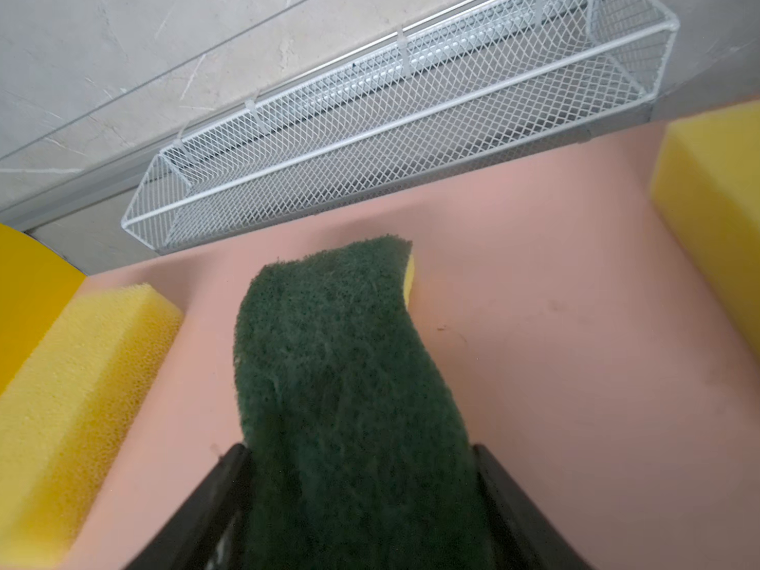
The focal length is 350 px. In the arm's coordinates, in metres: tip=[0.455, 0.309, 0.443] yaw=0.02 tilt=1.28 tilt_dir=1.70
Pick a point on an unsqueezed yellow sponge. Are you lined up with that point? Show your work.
Unsqueezed yellow sponge: at (5, 507)
Where the gripper would land if lowered vertically: (382, 484)
Gap right in the picture ≈ -0.139 m
Gap up in the picture ≈ 0.001 m
Picture right, in the arm's axes = (cos(yaw), sin(yaw)) = (cos(0.02), sin(0.02)) = (1.000, 0.020)
Picture up, in the arm's axes = (-sin(yaw), cos(yaw)) = (-0.020, 1.000)
Move = gap right × picture right + gap up × picture up = -0.139 × (1.000, 0.020) + 0.001 × (-0.020, 1.000) = (-0.139, -0.002) m
New position = tip + move = (0.455, 0.309) + (-0.139, -0.002) = (0.316, 0.307) m
Length of the move = √((-0.139)² + (-0.002)²) = 0.139 m
Lined up (within 0.02 m)? 0.139 ≥ 0.02, so no
